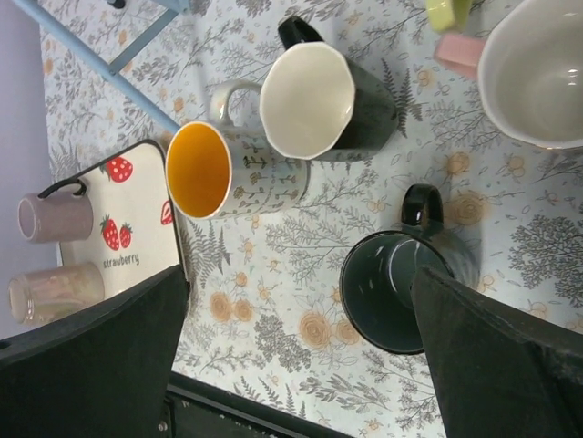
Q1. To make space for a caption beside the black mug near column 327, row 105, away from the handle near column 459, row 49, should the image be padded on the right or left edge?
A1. left

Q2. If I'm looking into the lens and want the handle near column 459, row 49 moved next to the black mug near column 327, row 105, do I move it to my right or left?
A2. right

